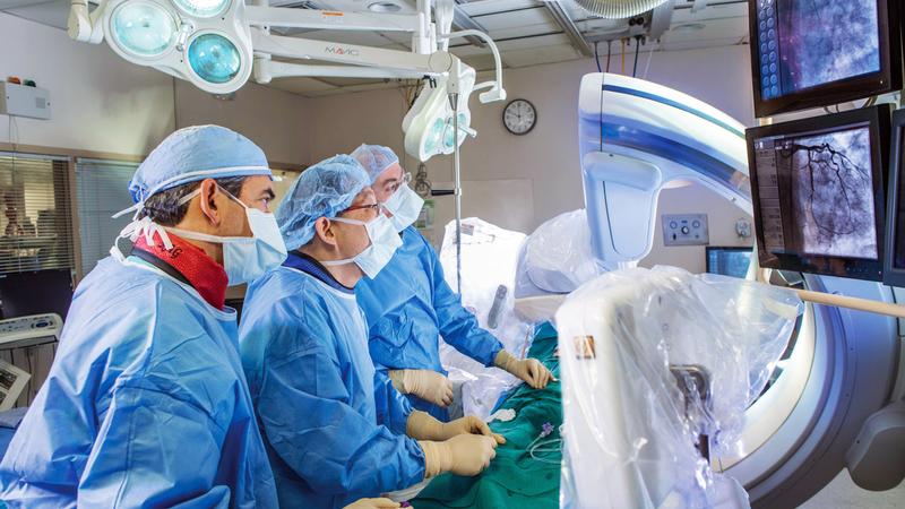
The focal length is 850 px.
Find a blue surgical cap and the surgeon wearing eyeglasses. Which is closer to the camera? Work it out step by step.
Blue surgical cap: pixel (197, 160), depth ≈ 150.3 cm
Surgeon wearing eyeglasses: pixel (422, 303), depth ≈ 235.1 cm
Depths: 150.3 < 235.1
Closer: blue surgical cap
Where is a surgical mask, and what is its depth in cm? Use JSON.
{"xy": [244, 248], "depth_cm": 153.2}
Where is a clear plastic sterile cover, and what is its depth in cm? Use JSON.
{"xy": [481, 299], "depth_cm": 291.4}
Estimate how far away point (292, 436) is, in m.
1.54
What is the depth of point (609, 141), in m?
1.75
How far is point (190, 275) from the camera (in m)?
1.44
